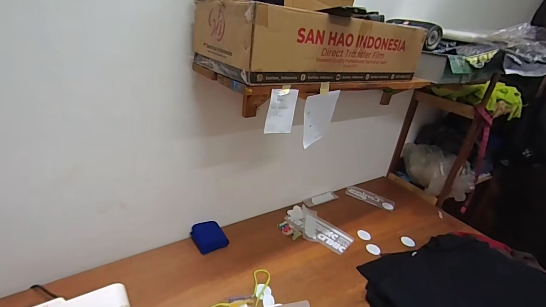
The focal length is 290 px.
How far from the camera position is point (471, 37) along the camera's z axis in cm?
98.1

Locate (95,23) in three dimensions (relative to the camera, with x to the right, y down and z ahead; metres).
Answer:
(-0.423, -0.310, 0.682)

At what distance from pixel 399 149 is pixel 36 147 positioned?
1.70 metres

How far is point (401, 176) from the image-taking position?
1.74 m

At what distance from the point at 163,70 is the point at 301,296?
0.83m

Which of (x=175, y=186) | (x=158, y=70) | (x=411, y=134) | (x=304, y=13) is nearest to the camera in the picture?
(x=304, y=13)

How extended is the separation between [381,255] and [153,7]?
3.792 ft

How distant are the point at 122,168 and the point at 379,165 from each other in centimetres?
136.4

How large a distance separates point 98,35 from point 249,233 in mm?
836

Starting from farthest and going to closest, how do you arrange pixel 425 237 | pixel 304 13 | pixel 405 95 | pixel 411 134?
pixel 411 134 > pixel 405 95 > pixel 425 237 > pixel 304 13

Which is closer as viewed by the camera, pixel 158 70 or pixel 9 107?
pixel 9 107

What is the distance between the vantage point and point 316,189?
4.826ft

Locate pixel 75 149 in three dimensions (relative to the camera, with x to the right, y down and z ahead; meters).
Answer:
(-0.543, -0.011, 0.793)

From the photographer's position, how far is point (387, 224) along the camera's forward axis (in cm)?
137.7

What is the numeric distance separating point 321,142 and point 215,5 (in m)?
0.88

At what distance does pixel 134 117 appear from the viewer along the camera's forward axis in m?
0.86

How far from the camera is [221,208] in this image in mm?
1130

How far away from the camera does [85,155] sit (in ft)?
2.68

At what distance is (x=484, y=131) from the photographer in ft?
4.55

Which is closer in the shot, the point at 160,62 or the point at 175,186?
the point at 160,62

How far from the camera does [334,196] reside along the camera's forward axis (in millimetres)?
1497

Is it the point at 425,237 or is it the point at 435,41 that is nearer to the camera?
the point at 435,41

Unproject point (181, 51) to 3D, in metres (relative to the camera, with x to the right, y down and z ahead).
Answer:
(-0.262, -0.294, 0.828)
